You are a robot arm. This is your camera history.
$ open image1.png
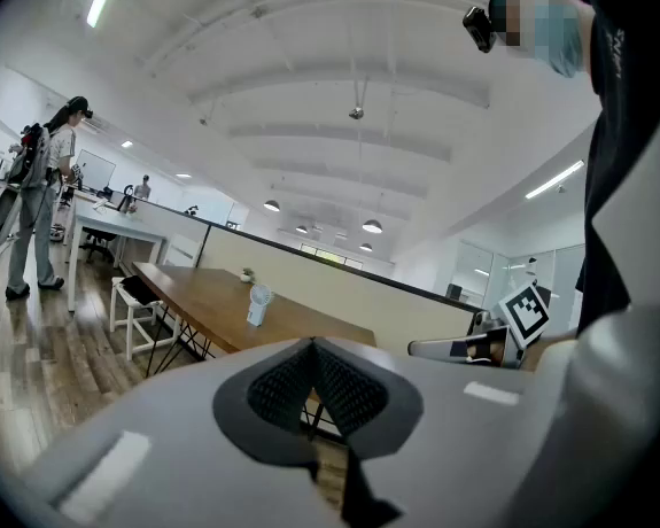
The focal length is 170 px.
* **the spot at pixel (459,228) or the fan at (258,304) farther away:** spot at pixel (459,228)
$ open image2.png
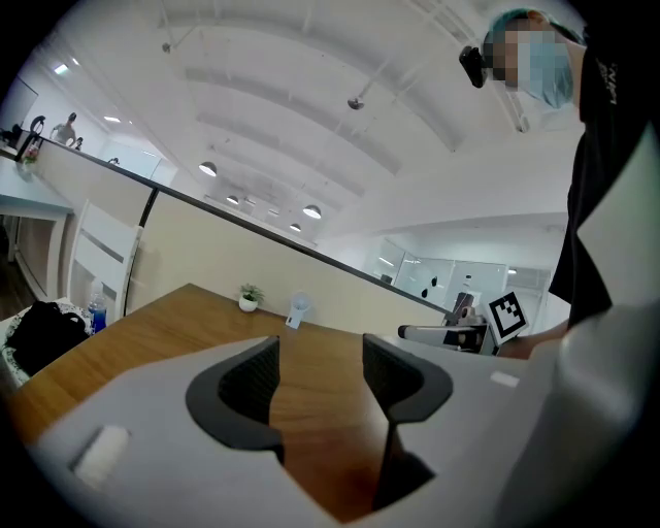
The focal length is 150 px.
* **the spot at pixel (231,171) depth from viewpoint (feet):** 15
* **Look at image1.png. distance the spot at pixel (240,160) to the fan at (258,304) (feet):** 19
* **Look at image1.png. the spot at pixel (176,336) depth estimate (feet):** 3
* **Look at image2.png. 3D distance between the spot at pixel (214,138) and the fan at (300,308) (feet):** 19
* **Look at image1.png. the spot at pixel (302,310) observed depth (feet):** 3
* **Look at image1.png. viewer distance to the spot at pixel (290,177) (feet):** 16
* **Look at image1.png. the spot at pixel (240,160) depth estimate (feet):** 14
